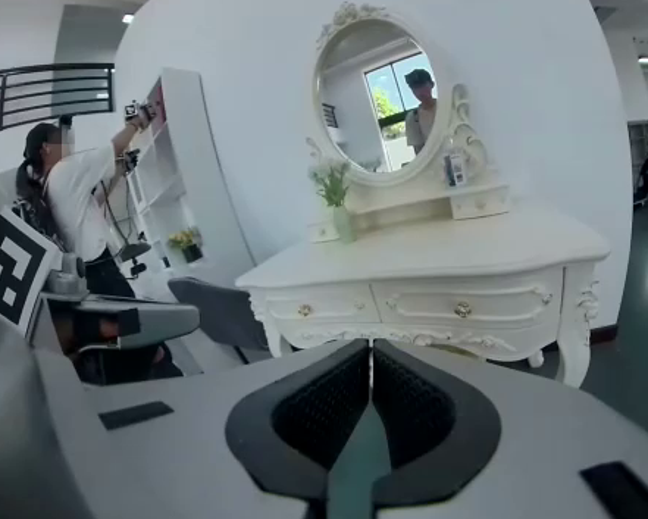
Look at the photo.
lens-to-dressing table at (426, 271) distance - 390 millimetres
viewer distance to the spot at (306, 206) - 978 millimetres
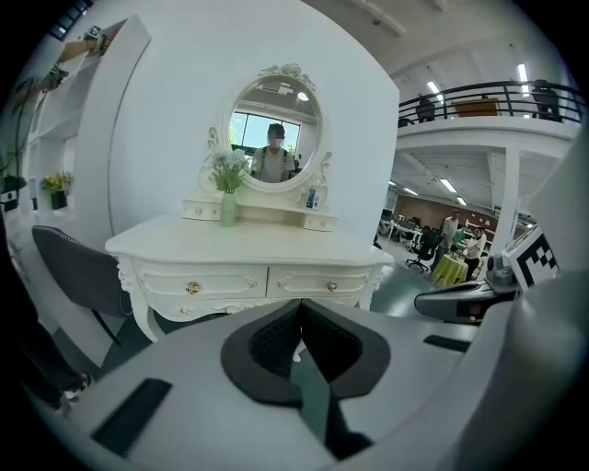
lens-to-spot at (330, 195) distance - 769 millimetres
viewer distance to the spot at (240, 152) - 429 millimetres
